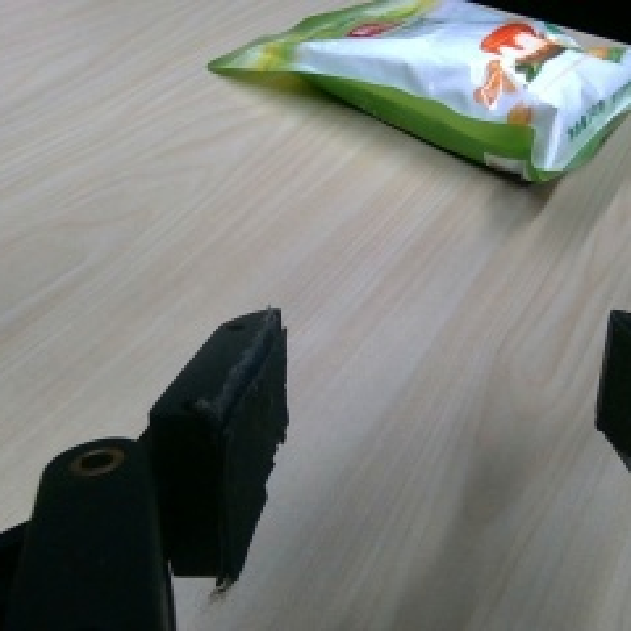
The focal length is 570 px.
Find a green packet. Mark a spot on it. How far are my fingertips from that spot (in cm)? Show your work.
Where the fingertips would meet: pixel (443, 353), depth ≈ 11.4 cm
Green packet: pixel (474, 74), depth ≈ 24.2 cm
Forward = object depth − fingertip depth = 24.2 − 11.4 = 12.8 cm
Right of the fingertips ≈ 2.4 cm
Down from the fingertips ≈ -11.0 cm
Total distance = √(forward² + right² + down²) = √(12.8² + 2.4² + (-11.0)²) = 17.0 cm
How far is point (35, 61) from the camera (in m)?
0.301
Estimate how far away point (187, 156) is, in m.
0.252
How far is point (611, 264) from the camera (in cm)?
22.3
